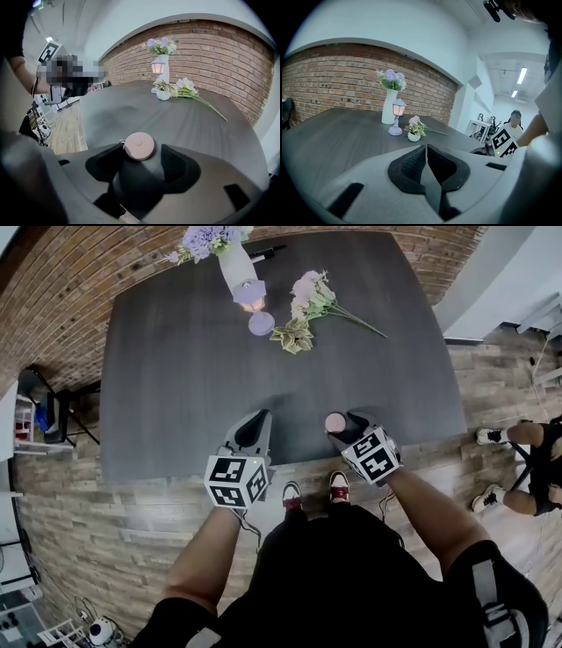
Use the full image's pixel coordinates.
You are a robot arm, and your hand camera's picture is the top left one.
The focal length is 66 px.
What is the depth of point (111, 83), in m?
1.608
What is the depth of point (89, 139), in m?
0.126
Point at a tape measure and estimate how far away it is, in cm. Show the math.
Location: (138, 146)
Edge pixels: (129, 156), (150, 135)
Apparent size = √((150 − 129)² + (156 − 135)²) = 30 px
Actual size ≈ 3.6 cm
Distance = focal length × actual size / apparent size = 66 × 3.6 / 30 = 7.9 cm
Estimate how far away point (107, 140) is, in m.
0.127
